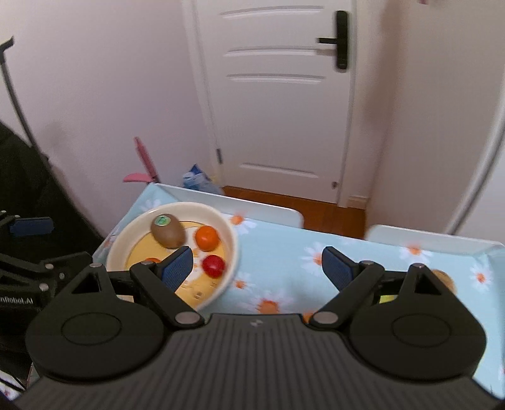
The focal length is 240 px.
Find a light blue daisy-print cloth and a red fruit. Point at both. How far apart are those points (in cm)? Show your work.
Light blue daisy-print cloth: at (279, 276), depth ≈ 30.3 cm
Red fruit: at (213, 265), depth ≈ 29.0 cm
Difference in the image plane ≈ 8.9 cm
Depth difference = 30.3 − 29.0 = 1.3 cm
Straight-line distance = √(difference in the image plane² + depth difference²) = √(8.9² + 1.3²) = 9.0 cm
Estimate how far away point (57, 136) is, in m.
0.530
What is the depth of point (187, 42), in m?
1.022
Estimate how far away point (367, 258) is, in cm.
30.3
